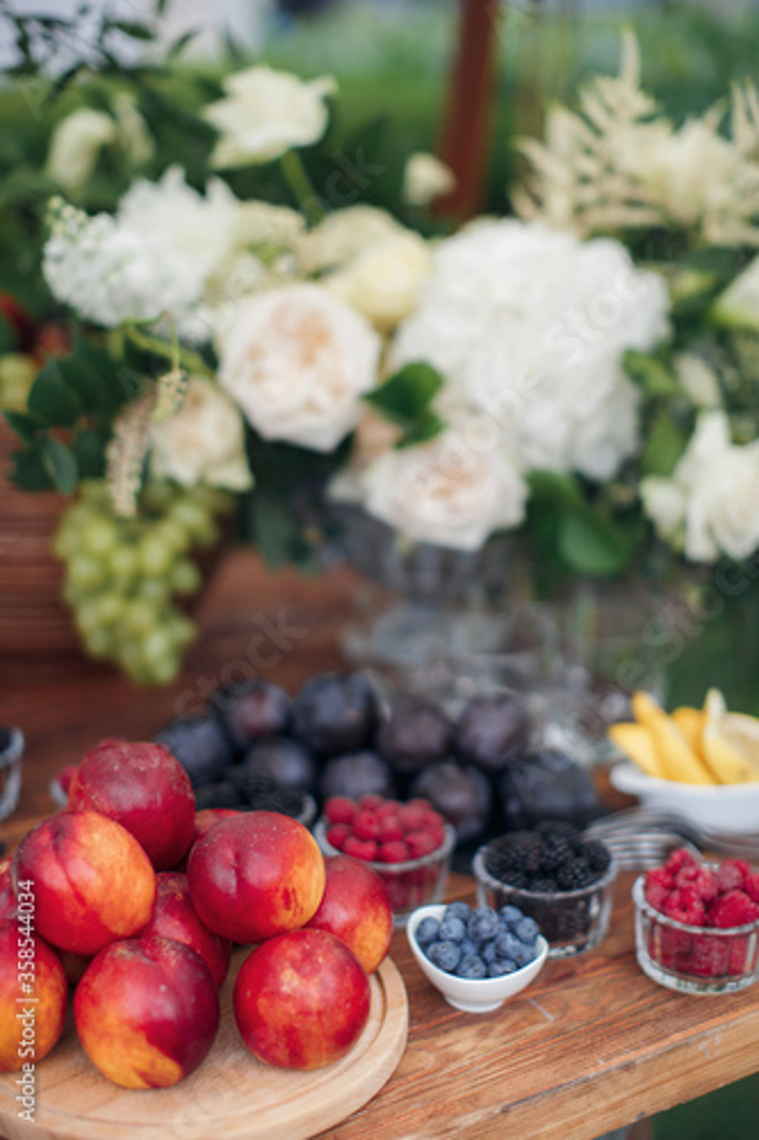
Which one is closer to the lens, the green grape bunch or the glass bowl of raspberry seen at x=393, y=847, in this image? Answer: the glass bowl of raspberry
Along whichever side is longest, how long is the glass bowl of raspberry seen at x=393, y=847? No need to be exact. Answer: 3 in
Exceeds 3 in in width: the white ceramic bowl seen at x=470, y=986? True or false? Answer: false
